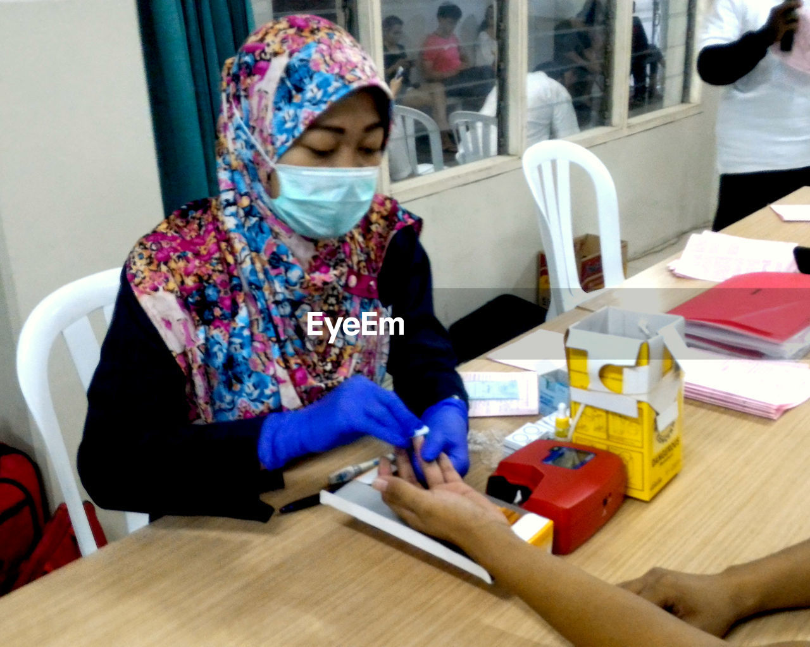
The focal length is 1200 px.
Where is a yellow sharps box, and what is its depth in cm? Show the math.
Position in the image: (628, 392)
Endpoints: (612, 308), (650, 499)
Size in the image = sqrt((650 - 612)^2 + (499 - 308)^2) = 195 px
True size: about 20.5 cm
Distance = focal length * true size / size in the image = 1200 * 20.5 / 195 = 126.2 cm
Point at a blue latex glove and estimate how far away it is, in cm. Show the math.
Position in the image: (336, 422)
Endpoints: (258, 441), (405, 407)
Size in the image = sqrt((405 - 258)^2 + (441 - 407)^2) = 151 px
True size: about 16.2 cm
Distance = focal length * true size / size in the image = 1200 * 16.2 / 151 = 128.7 cm
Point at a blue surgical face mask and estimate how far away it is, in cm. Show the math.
Position in the image: (318, 193)
Endpoints: (223, 100), (364, 214)
Size in the image = sqrt((364 - 223)^2 + (214 - 100)^2) = 181 px
True size: about 21.4 cm
Distance = focal length * true size / size in the image = 1200 * 21.4 / 181 = 141.9 cm
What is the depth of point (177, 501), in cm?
129.4
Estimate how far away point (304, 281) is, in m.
1.434
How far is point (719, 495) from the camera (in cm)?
128.2
